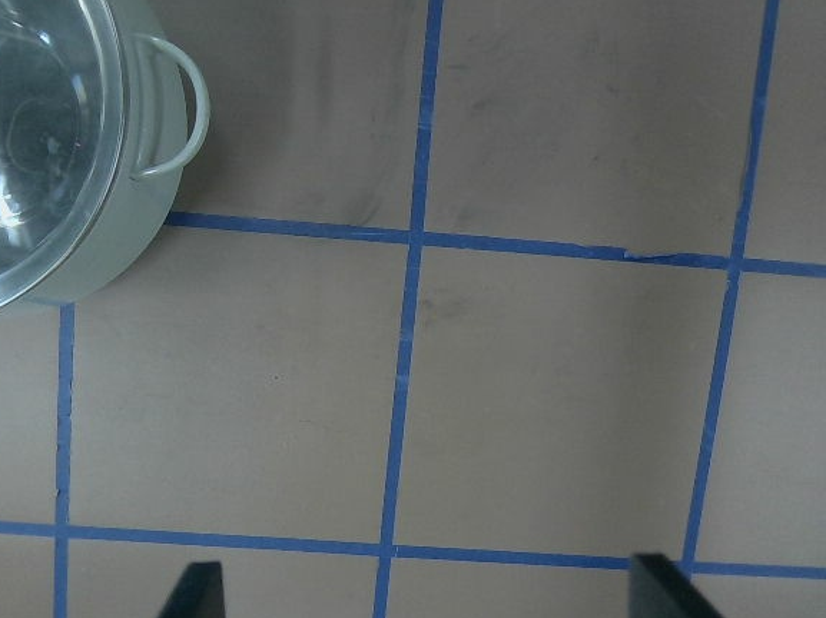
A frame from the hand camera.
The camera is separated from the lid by 15.9 in.
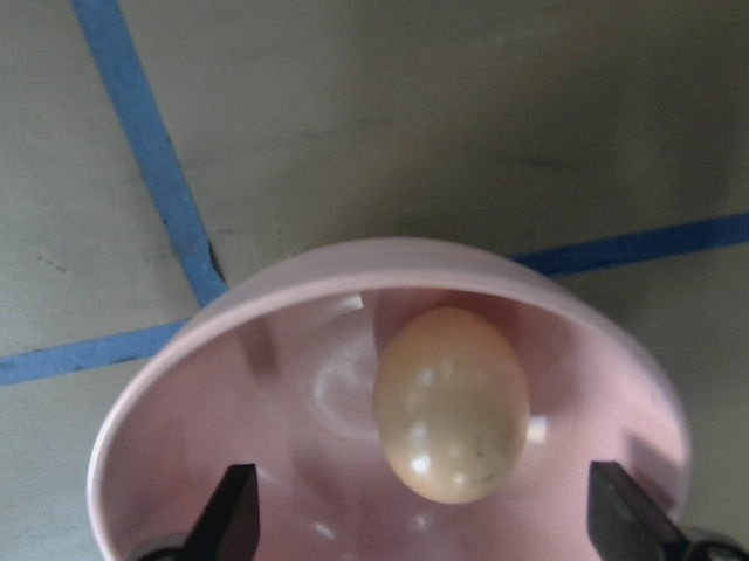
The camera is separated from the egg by 5.4 in.
